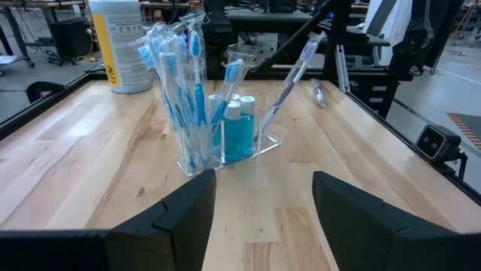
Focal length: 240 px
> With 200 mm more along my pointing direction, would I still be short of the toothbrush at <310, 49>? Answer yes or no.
Yes.
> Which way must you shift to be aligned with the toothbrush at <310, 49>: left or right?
Confirmed: right.
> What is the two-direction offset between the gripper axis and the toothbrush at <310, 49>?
Shift 100 mm right and 56 mm up.
